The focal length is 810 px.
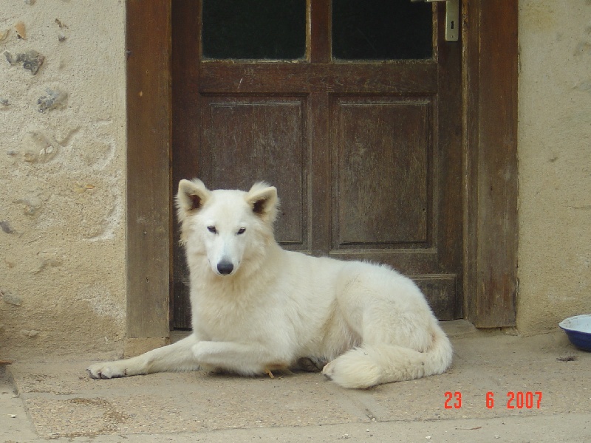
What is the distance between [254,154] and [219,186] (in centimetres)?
31

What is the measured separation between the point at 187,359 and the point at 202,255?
25.3 inches

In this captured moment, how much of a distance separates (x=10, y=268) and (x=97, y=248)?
52 centimetres

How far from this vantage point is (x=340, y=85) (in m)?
5.28

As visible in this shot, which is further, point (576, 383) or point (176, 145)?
point (176, 145)

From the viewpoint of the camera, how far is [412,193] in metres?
5.43

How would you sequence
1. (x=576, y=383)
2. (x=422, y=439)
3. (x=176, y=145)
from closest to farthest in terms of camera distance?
(x=422, y=439) → (x=576, y=383) → (x=176, y=145)

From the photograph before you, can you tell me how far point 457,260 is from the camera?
5.48 m

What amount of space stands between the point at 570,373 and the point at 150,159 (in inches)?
108

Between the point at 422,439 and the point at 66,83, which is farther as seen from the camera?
the point at 66,83

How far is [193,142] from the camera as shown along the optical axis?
5207 mm

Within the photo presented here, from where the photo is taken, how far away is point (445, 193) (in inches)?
214

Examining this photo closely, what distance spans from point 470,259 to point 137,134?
2.30m

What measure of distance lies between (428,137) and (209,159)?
1.46 metres

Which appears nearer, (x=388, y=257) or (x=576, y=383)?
(x=576, y=383)

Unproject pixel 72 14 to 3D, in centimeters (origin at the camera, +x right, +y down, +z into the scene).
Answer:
(-132, -122, 478)

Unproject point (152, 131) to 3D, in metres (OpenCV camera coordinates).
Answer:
(-0.86, -0.54, 4.85)

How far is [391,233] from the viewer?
5.45 m

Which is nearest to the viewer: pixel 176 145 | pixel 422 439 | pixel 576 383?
pixel 422 439

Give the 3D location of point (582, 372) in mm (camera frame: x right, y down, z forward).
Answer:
(1625, 855, 4586)

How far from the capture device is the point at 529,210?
520 centimetres

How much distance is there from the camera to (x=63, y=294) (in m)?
4.87

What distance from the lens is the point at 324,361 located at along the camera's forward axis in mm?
4754
